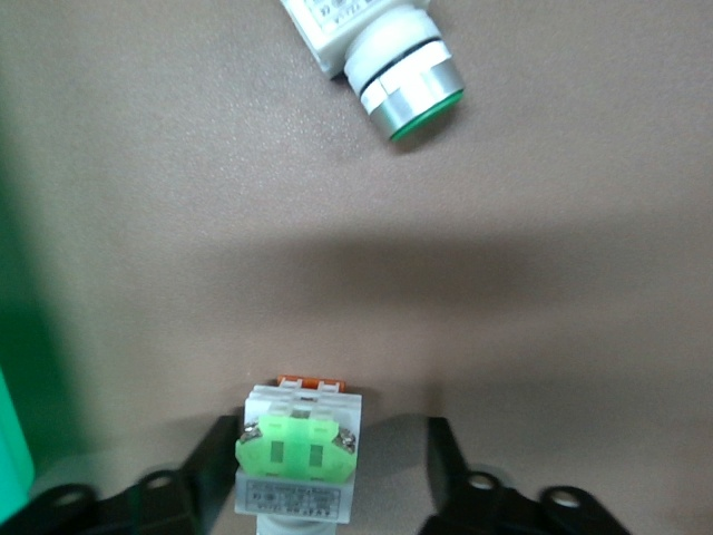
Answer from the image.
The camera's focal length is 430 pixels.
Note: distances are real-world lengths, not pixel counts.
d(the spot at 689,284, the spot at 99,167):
7.8 in.
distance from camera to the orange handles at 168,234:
Can't see any orange handles.
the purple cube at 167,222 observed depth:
Not in frame.
